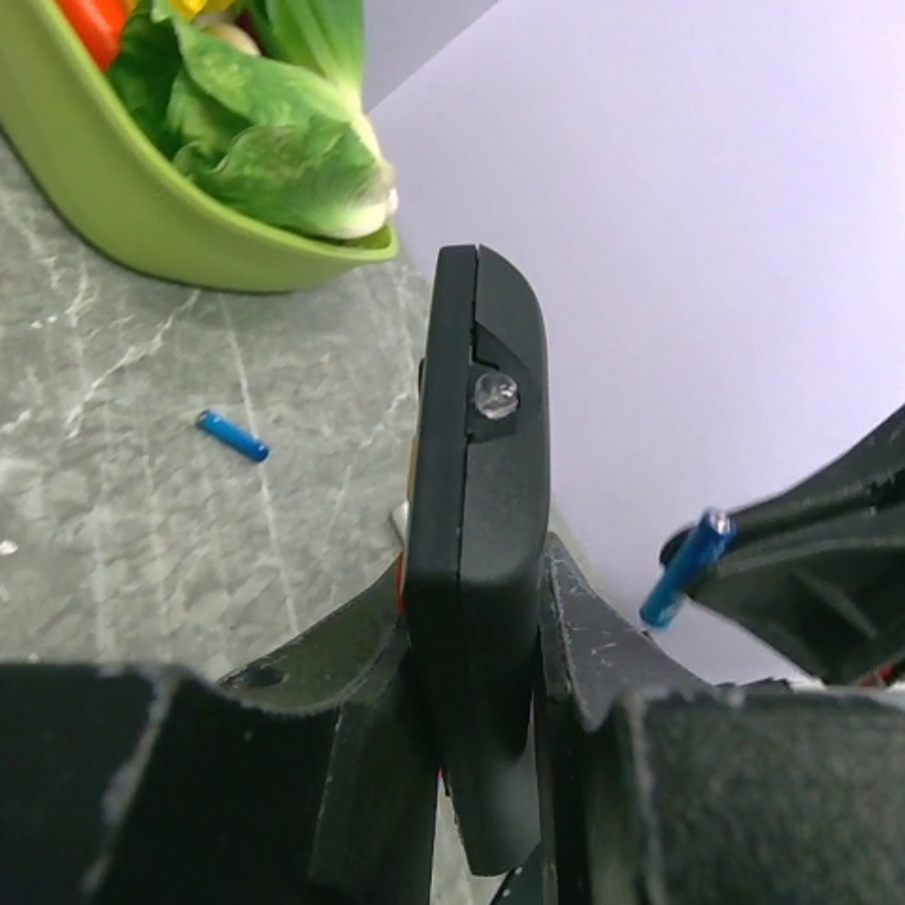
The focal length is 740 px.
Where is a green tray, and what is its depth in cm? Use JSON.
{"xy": [44, 89], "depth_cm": 35.6}
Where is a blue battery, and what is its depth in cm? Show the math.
Pixel: (212, 423)
Edge pixels: (198, 415), (266, 456)
Apparent span = √((266 − 198)² + (456 − 415)²) = 79 px
Actual span ≈ 4.3 cm
Distance = focal length × actual span ÷ apparent span = 740 × 4.3 ÷ 79 = 40.3 cm
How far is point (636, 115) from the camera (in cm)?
80.5
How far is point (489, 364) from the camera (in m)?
0.078
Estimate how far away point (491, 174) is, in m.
0.863
